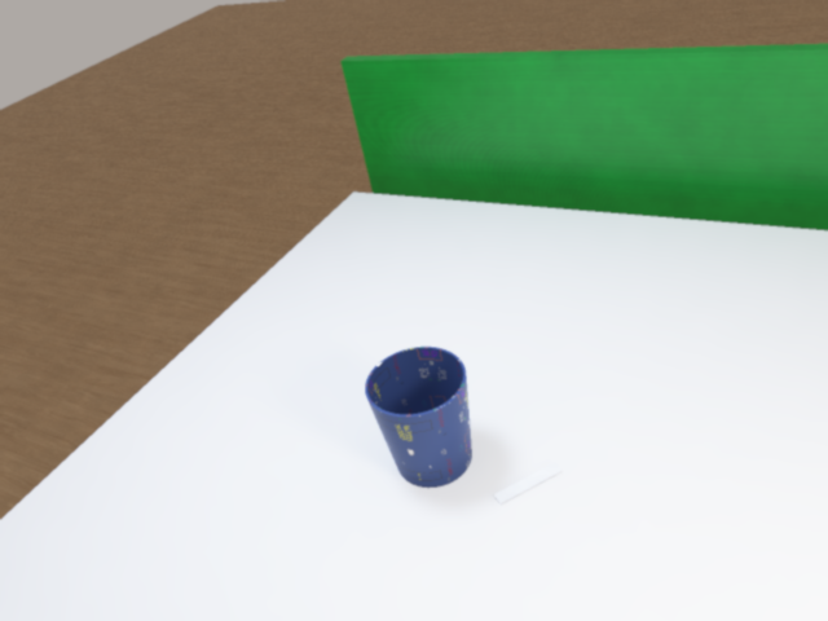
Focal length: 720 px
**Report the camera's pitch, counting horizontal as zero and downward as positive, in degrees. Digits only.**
35

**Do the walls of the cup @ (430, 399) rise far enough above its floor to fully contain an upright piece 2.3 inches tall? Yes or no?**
Yes.

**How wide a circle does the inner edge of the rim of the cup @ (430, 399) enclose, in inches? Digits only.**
3.2

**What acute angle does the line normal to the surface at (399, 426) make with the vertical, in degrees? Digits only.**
85

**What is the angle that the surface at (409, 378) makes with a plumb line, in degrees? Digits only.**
5

